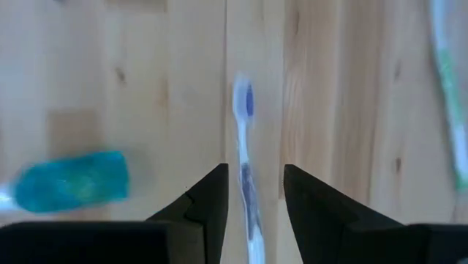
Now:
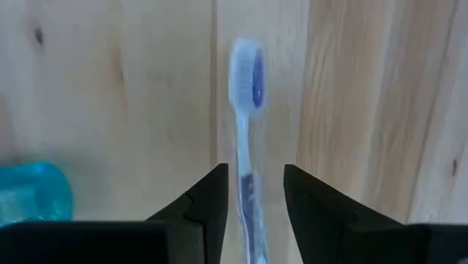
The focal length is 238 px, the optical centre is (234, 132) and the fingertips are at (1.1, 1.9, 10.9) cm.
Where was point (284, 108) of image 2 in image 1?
[270, 120]
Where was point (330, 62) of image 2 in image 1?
[299, 91]
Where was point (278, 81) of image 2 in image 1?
[265, 102]
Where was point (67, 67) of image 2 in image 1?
[135, 91]
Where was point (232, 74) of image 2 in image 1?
[234, 96]
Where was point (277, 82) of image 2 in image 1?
[264, 103]
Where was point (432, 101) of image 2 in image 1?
[373, 117]
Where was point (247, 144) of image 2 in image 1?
[245, 142]
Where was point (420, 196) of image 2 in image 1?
[375, 185]
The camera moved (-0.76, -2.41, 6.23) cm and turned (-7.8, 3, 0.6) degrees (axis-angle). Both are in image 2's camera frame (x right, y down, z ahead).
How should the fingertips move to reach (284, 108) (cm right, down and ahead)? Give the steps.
Match in image 1: (270, 120)
Lens distortion: small
Without the rotation = (270, 120) rotated by (7.8, -3, -0.6) degrees = (258, 87)
Shift in x = 258 - 284 = -26 px
Pixels from centre = 258 - 234 = 24 px
Depth = (focal length × move right - pixels from centre × move ahead) / shift = (238 × (-0.76) - 24 × 6.23) / (-26) = (-180.88 - 149.52) / (-26) = -330.4 / (-26) = 12.7 cm
Right of the camera = (x - centre x) × depth / focal length = (284 - 234) × 12.7 / 238 = 2.7 cm
Down from the camera = (y - centre y) × depth / focal length = (108 - 132) × 12.7 / 238 = -1.3 cm
From the fingertips = (right, down, depth) - fingertips = (2.7, -1.3, 12.7) - (1.1, 1.9, 10.9) = (1.6, -3.2, 1.8) cm
Between the fingers? no
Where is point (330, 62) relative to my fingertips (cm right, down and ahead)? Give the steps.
Match in image 1: (299, 91)
Lens distortion: small
Without the rotation = (299, 91) rotated by (7.8, -3, -0.6) degrees = (287, 57)
Shift in x = 287 - 330 = -43 px
Pixels from centre = 287 - 234 = 53 px
Depth = (focal length × move right - pixels from centre × move ahead) / shift = (238 × (-0.76) - 53 × 6.23) / (-43) = (-180.88 - 330.19) / (-43) = -511.07 / (-43) = 11.9 cm
Right of the camera = (x - centre x) × depth / focal length = (330 - 234) × 11.9 / 238 = 4.8 cm
Down from the camera = (y - centre y) × depth / focal length = (62 - 132) × 11.9 / 238 = -3.5 cm
From the fingertips = (right, down, depth) - fingertips = (4.8, -3.5, 11.9) - (1.1, 1.9, 10.9) = (3.7, -5.4, 1.0) cm
Between the fingers? no
